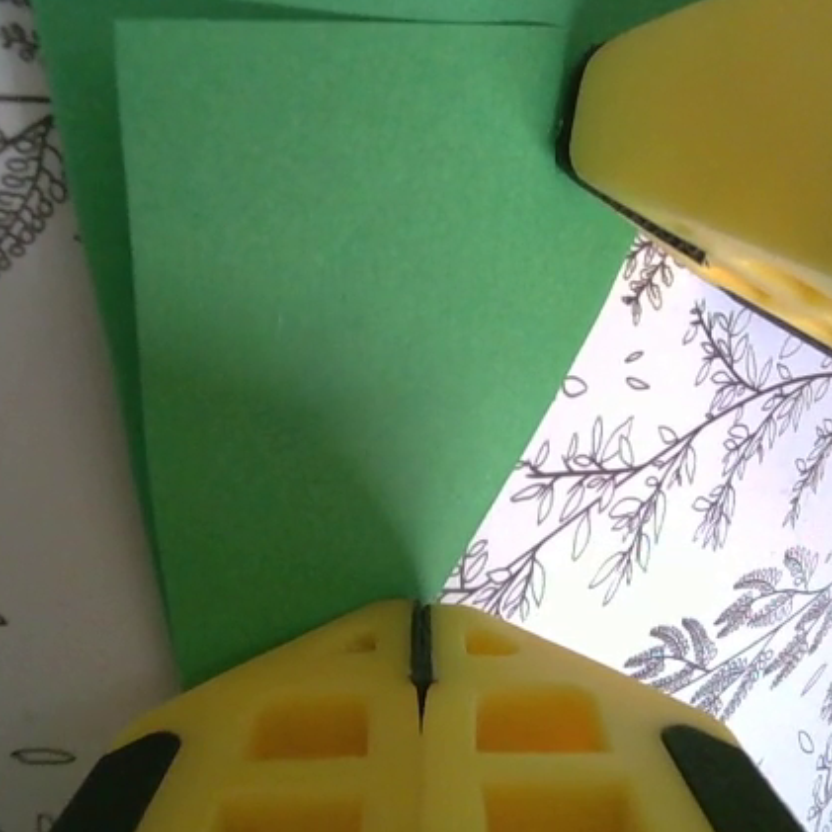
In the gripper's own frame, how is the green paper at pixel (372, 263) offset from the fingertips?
0.5 cm to the left / 4.6 cm up / 0.6 cm forward
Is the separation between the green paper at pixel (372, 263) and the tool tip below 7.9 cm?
yes
